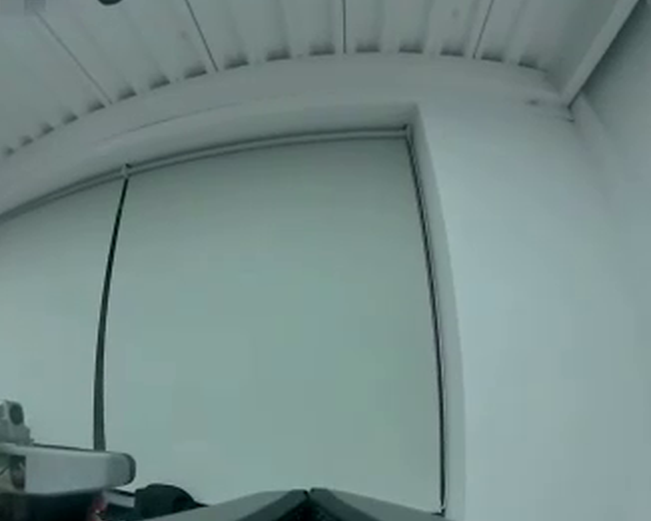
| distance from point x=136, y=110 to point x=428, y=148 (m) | 1.69 |
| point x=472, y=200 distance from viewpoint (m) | 1.31 |
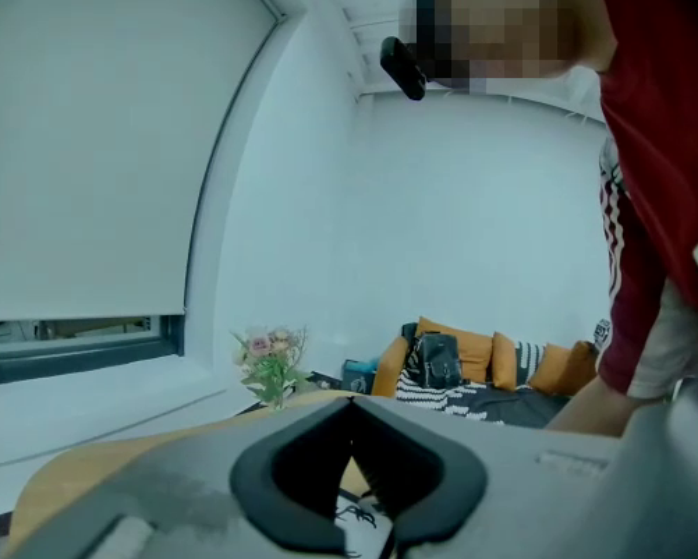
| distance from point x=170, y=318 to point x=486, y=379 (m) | 1.78 |
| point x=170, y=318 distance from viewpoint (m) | 0.84 |
